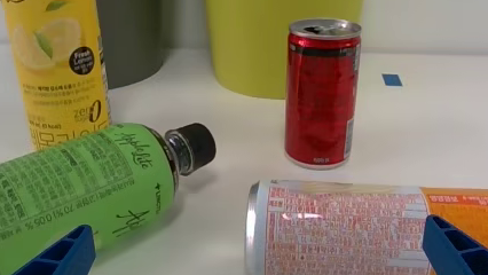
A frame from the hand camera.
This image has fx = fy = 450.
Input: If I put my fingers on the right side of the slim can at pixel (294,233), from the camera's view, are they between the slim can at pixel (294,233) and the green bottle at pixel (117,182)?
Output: no
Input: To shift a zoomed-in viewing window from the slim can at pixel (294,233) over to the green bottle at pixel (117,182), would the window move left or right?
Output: left
